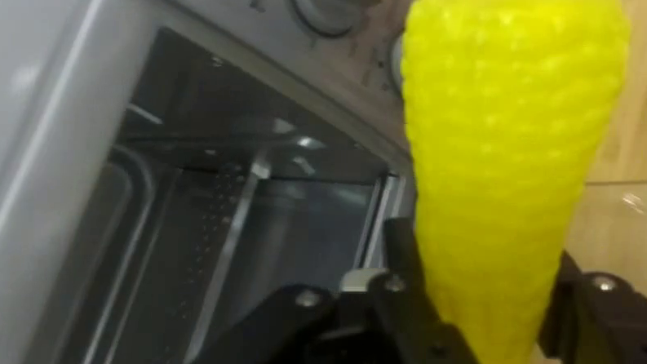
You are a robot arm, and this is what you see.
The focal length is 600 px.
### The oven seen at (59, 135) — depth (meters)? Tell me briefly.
Somewhere near 0.218 metres.

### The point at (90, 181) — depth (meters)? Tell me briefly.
I'd say 0.224 metres.

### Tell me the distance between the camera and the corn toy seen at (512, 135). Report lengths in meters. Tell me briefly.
Somewhere near 0.111 metres.

